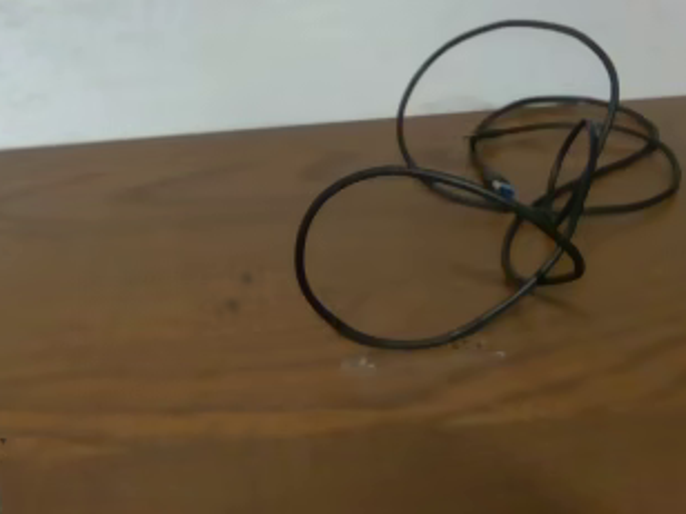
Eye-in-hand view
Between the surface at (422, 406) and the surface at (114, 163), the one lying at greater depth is the surface at (114, 163).
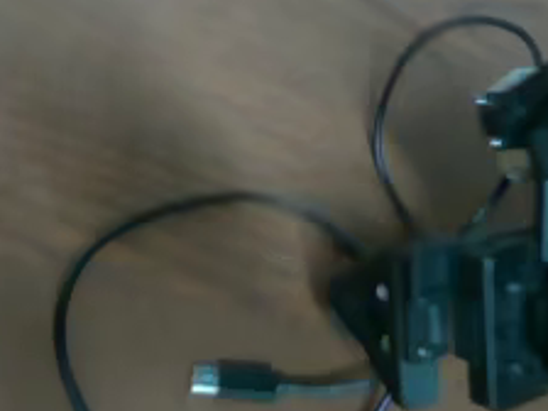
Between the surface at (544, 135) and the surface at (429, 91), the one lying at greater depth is the surface at (429, 91).
